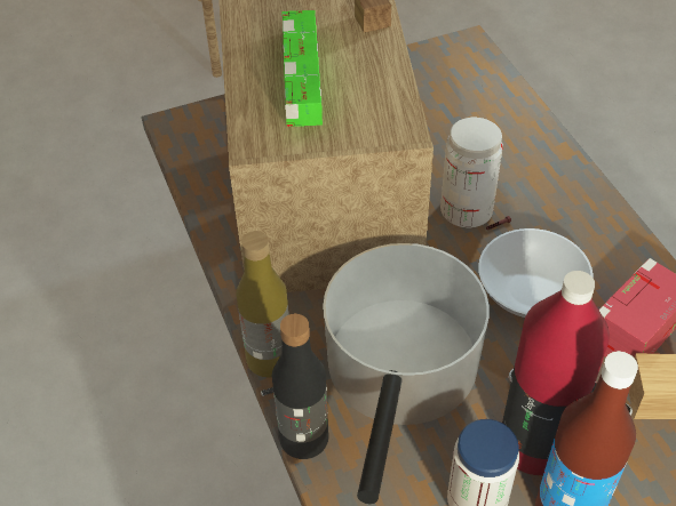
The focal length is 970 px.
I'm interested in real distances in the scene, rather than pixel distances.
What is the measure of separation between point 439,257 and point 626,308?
0.242 meters

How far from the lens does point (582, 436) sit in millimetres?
952

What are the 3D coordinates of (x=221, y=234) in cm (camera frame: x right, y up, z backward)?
(-16.8, 2.6, -140.8)

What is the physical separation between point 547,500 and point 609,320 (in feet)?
0.852

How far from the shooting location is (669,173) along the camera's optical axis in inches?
100.87

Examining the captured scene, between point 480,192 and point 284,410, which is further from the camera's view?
point 480,192

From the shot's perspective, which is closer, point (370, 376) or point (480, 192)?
point (370, 376)

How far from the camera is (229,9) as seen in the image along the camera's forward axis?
1.345 m

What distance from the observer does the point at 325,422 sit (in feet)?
3.739

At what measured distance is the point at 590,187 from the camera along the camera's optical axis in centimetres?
145.6

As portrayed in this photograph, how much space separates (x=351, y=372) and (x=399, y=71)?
0.394 meters

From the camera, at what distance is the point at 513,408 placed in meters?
1.091

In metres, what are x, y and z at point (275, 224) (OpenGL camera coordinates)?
(-0.079, 0.036, -1.230)

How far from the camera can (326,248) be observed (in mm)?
1276

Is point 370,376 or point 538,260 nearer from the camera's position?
point 370,376

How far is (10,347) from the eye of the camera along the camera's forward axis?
223.4 centimetres

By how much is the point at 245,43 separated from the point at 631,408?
68.4 cm
